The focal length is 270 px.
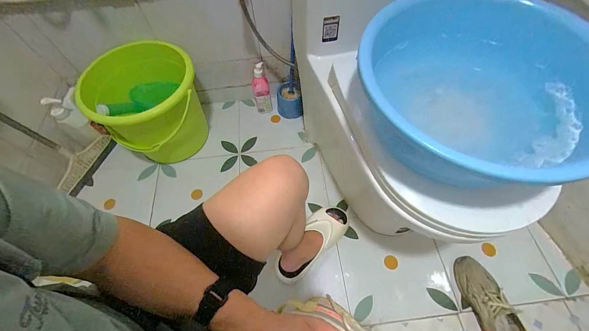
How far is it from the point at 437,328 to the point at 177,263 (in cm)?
71.3

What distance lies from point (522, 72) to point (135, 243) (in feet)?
2.171

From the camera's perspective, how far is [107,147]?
0.935 m

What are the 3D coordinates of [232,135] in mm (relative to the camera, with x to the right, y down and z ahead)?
(-252, -120, 1073)

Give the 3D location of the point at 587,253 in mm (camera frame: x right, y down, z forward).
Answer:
(768, 230, 696)

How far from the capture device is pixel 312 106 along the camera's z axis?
3.279 feet

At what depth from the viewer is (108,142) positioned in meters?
0.932

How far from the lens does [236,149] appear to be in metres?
1.016

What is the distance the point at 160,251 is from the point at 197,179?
742 millimetres

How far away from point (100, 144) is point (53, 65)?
0.881 ft

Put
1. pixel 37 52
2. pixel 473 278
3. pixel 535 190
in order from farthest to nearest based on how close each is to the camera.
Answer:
pixel 37 52 → pixel 473 278 → pixel 535 190

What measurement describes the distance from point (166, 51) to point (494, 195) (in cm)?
94.3

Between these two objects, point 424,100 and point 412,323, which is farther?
point 412,323

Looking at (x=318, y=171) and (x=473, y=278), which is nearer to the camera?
(x=473, y=278)

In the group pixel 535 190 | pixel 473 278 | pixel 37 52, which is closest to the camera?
pixel 535 190

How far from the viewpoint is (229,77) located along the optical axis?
41.20 inches

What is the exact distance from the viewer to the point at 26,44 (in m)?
0.764

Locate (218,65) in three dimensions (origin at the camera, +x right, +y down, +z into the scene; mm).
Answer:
(-289, -380, 1008)

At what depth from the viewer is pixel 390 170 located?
0.506m

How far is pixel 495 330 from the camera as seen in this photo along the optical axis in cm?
64.8

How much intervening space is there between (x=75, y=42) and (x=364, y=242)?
42.00 inches

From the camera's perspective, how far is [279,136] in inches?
41.50
